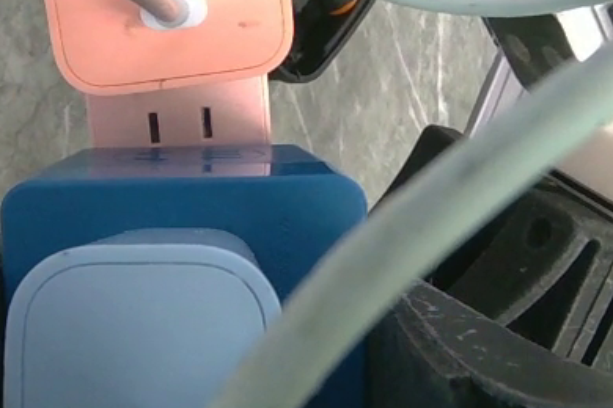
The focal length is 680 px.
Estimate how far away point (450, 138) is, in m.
0.218
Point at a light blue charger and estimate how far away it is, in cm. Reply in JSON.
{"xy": [143, 309], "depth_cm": 9.6}
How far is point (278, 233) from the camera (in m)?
0.116
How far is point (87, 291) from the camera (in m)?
0.096
